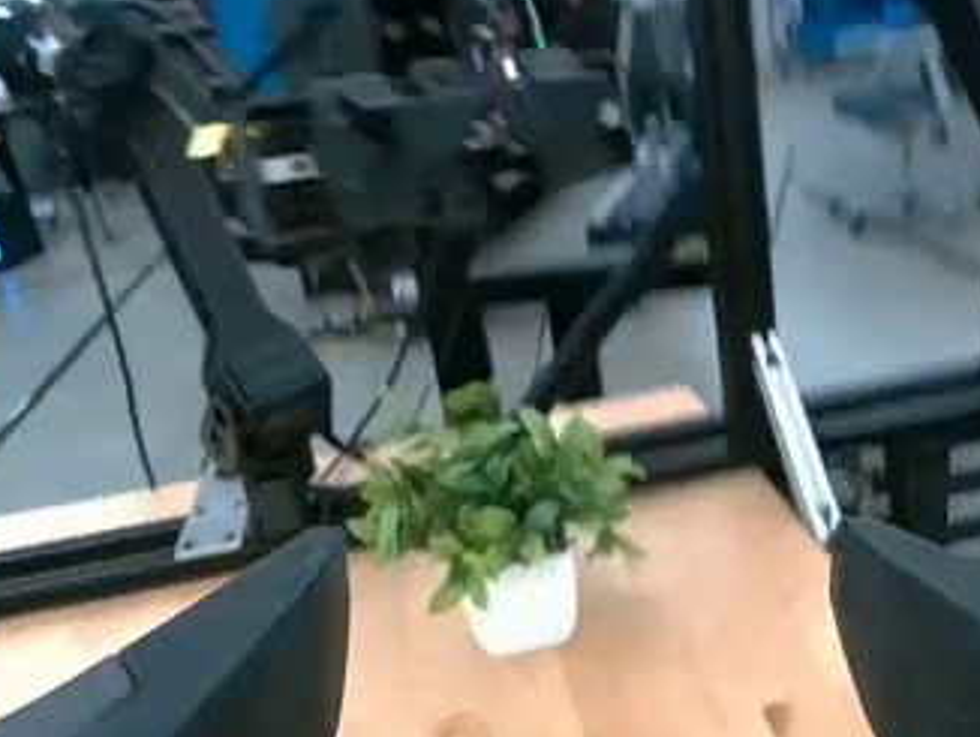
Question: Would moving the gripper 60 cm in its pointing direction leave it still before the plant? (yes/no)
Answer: No.

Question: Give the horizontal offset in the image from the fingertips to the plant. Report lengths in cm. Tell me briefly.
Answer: For the plant: 0.7 cm left.

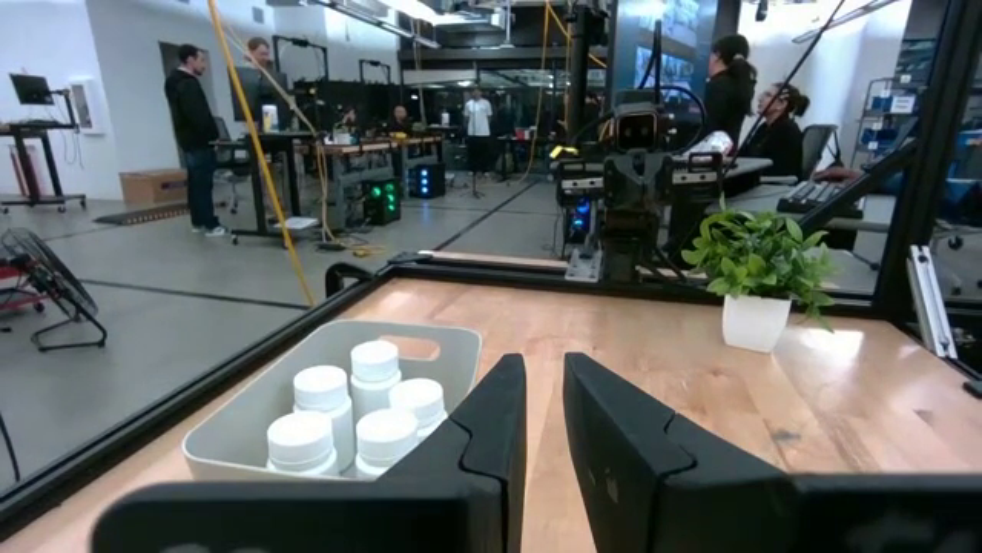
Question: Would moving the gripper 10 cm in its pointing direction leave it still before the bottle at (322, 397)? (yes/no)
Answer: Yes.

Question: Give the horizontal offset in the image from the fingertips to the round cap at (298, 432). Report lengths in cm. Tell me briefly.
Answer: For the round cap at (298, 432): 12.8 cm left.

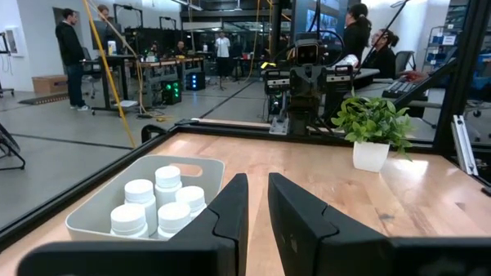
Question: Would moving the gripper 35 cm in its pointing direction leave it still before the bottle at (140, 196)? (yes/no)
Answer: No.

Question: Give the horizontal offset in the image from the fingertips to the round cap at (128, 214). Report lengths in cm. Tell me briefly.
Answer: For the round cap at (128, 214): 12.6 cm left.

